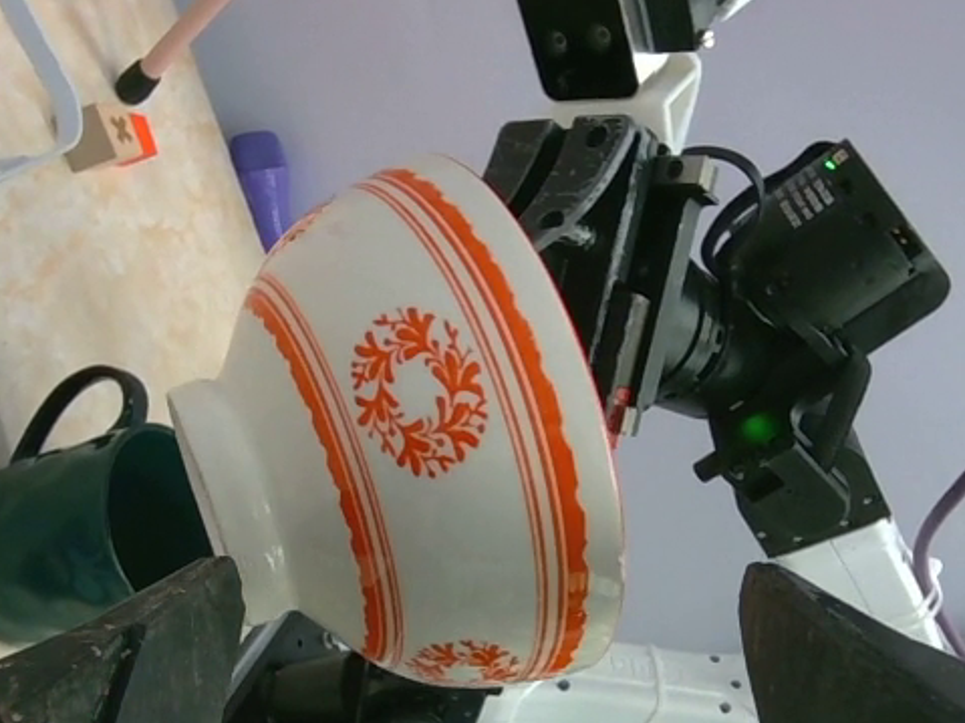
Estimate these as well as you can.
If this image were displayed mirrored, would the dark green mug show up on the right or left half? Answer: right
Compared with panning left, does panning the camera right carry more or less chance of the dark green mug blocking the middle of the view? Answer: less
